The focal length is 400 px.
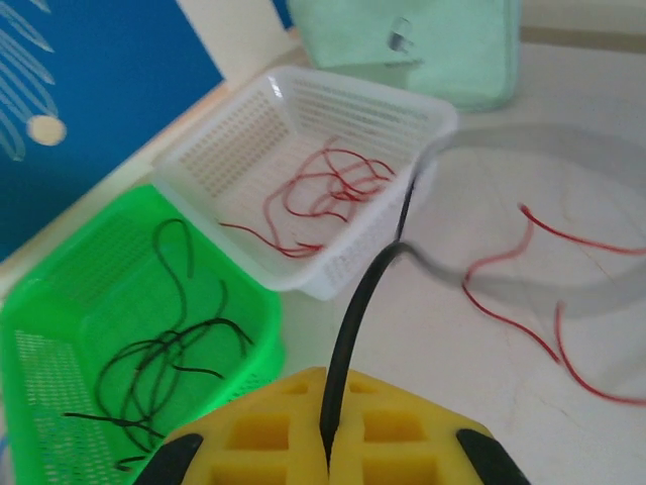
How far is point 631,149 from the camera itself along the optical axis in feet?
1.369

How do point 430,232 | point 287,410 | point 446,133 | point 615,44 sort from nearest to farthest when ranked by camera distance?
1. point 287,410
2. point 446,133
3. point 430,232
4. point 615,44

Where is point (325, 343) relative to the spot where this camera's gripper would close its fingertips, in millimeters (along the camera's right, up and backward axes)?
(0, -70, -319)

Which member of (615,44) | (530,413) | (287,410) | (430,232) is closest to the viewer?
(287,410)

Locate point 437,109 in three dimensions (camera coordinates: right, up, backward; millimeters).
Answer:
(117, 136, -407)

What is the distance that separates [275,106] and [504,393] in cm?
50.1

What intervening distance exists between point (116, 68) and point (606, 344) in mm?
600

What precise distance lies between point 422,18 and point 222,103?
0.302m

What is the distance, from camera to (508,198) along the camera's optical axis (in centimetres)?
43.7

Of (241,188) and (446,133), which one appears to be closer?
(446,133)

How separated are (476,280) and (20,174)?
0.540 m

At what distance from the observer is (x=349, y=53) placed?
51.8 cm

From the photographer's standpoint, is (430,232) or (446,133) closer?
(446,133)

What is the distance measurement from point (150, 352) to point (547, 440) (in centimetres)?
42.4

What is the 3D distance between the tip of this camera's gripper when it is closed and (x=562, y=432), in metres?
0.290

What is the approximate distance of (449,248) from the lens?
0.425 m

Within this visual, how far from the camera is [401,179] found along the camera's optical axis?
1.203 ft

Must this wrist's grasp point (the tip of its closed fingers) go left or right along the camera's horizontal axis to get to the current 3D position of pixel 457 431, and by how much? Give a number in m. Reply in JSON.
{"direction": "right", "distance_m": 0.020}

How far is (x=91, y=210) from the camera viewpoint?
547 millimetres

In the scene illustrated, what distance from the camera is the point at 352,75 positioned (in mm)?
543

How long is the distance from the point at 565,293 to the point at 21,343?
23.25 inches

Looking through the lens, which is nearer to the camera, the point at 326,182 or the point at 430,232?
the point at 430,232

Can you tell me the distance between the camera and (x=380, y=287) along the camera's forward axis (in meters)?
0.428

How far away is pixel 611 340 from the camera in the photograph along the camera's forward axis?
1.049ft

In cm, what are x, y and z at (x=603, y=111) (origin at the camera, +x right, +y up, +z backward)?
(32.7, 15.2, -46.0)

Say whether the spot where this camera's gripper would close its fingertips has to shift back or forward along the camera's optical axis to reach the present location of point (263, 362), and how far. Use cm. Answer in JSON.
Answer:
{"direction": "forward", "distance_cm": 23.9}

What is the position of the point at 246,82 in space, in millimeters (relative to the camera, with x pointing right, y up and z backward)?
(-119, 247, -612)
